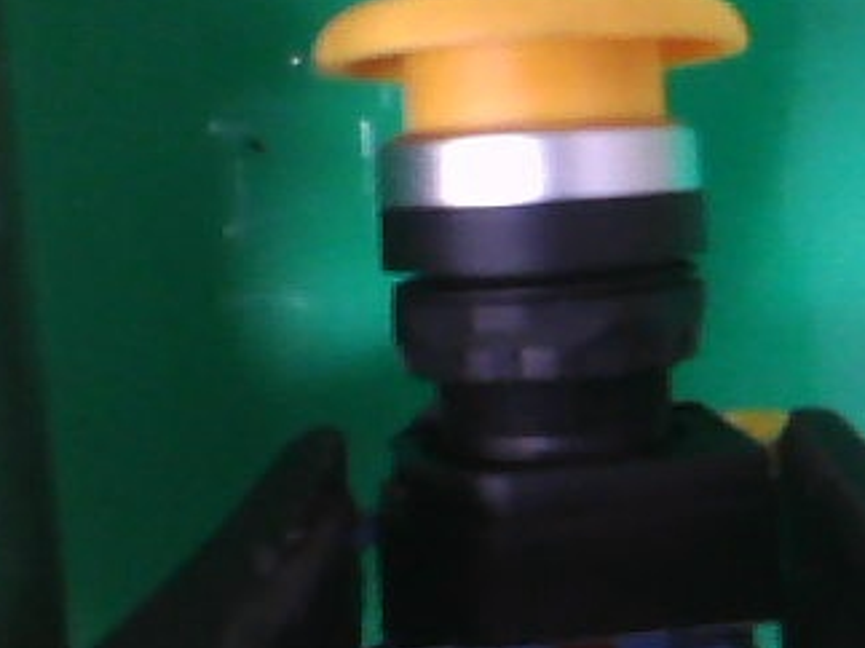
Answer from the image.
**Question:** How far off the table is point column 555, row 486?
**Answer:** 4.6 centimeters

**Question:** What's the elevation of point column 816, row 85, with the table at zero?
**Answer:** 0.0 centimeters

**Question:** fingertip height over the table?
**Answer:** 2.8 centimeters

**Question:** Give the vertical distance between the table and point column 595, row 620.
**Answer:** 4.7 centimeters

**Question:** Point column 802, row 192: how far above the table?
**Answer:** 0.0 centimeters

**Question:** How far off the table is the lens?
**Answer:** 14.0 centimeters

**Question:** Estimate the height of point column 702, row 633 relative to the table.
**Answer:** 4.7 centimeters

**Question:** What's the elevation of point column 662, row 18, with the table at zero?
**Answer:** 4.1 centimeters

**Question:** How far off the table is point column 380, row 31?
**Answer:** 3.8 centimeters

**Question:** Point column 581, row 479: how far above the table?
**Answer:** 4.6 centimeters

